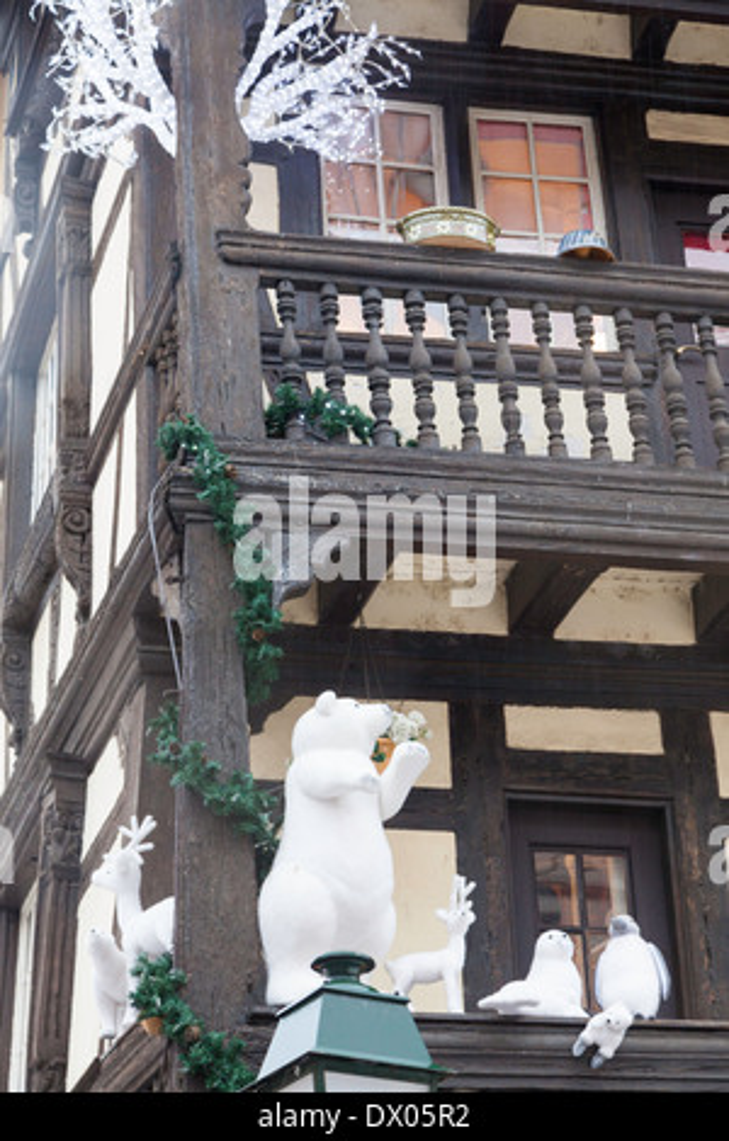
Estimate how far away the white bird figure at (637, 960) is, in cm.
821.9
